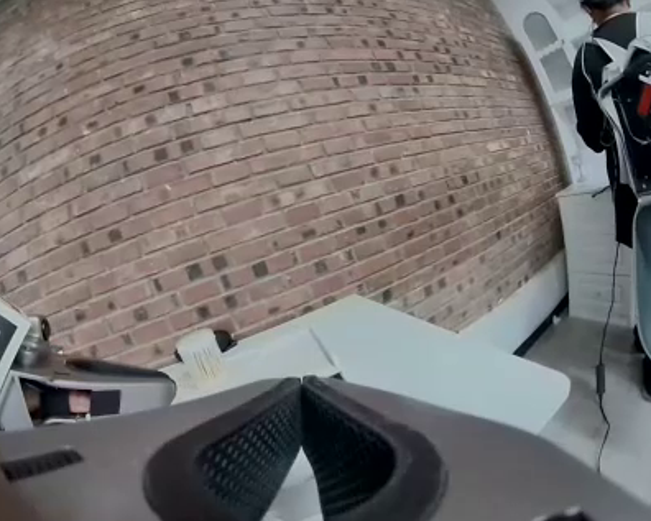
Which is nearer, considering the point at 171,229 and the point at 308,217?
the point at 171,229

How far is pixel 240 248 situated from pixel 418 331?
1.646 ft

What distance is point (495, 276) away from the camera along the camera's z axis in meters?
1.097

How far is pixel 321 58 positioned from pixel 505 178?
1052mm

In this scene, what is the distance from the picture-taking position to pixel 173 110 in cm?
58.5

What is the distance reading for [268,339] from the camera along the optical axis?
63.2cm

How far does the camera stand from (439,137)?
0.940m

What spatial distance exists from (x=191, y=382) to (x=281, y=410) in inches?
13.47

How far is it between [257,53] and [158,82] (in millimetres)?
335

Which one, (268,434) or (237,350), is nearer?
(268,434)

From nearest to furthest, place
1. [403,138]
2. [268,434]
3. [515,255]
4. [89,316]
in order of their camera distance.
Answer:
1. [268,434]
2. [89,316]
3. [403,138]
4. [515,255]

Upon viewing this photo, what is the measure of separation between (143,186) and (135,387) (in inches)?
25.22

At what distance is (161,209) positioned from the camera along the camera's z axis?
59.4 cm

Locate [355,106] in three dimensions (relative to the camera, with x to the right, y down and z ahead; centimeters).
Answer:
(11.6, -54.3, 79.5)

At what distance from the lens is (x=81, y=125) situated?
18.97 inches

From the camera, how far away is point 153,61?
1.790 ft

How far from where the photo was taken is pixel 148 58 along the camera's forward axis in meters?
0.538

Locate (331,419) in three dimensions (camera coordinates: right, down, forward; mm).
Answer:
(3, 58, 82)

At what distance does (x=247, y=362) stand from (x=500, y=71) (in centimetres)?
195.4

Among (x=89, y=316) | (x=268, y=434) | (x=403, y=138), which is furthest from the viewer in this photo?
(x=403, y=138)

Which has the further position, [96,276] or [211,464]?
[96,276]

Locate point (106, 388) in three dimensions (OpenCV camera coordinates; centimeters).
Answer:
(-14.9, 9.0, 12.3)

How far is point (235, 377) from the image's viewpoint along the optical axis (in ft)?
1.068
